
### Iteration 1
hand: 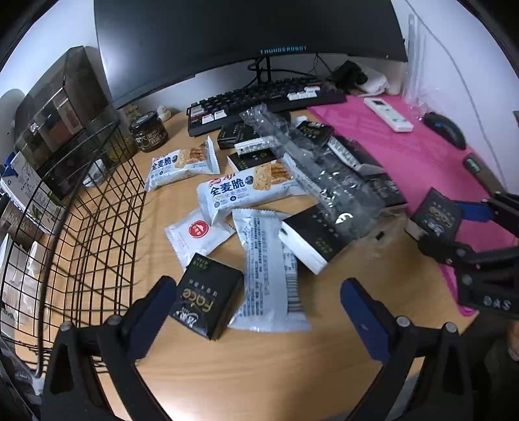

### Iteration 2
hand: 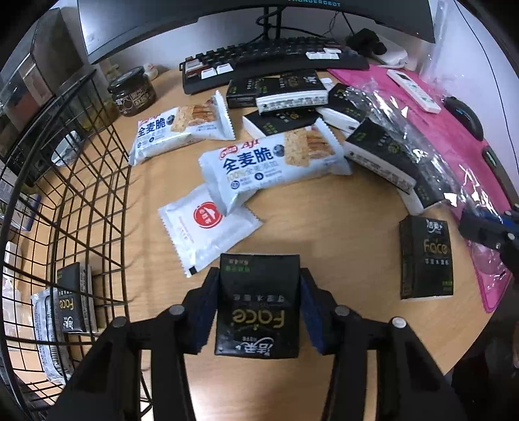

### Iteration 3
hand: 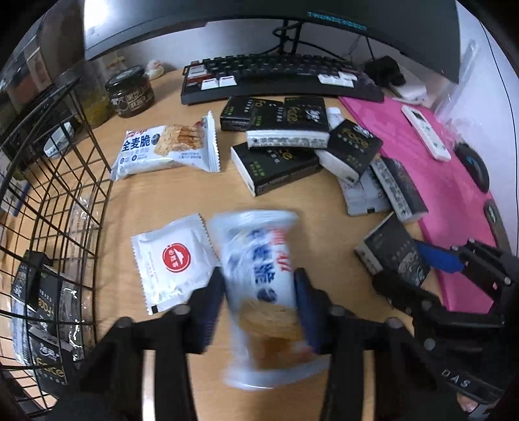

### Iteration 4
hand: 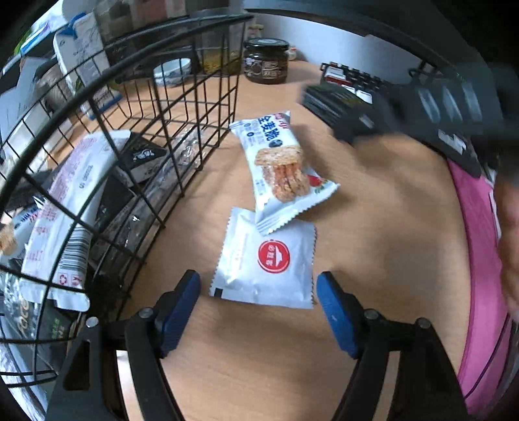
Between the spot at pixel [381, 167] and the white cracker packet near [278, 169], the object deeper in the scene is the spot at pixel [381, 167].
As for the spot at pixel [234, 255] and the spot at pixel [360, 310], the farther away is the spot at pixel [234, 255].
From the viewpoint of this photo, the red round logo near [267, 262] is 125 mm away.
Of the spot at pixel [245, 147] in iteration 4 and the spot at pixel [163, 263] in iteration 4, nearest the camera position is the spot at pixel [163, 263] in iteration 4.
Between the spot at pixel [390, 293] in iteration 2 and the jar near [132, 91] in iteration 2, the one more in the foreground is the spot at pixel [390, 293] in iteration 2.
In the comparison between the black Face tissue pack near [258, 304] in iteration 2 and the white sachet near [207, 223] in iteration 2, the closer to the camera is the black Face tissue pack.
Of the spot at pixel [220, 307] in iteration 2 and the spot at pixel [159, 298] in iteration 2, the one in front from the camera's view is the spot at pixel [220, 307] in iteration 2.
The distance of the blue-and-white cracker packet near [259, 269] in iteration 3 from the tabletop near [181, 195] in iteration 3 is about 100 mm.
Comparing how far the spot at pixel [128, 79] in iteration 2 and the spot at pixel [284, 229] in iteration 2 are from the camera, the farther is the spot at pixel [128, 79] in iteration 2.
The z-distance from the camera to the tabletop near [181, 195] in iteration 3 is 162 mm.
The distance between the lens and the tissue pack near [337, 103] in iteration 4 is 114 mm.
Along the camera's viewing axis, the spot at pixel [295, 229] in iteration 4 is 136 mm out.
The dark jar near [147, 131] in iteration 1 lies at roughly 302 mm from the camera.
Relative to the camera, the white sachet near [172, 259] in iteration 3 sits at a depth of 132 mm.
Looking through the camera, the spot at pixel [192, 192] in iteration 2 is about 160 mm away.
